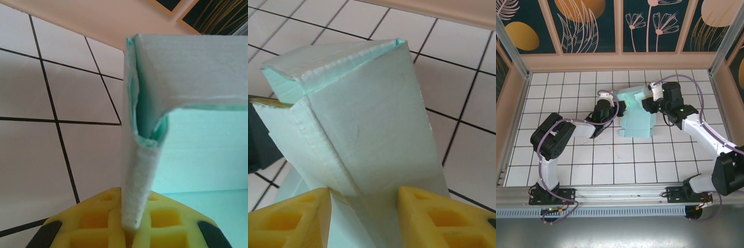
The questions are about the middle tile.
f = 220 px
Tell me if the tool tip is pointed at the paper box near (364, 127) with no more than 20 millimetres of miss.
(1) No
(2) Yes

(1) No

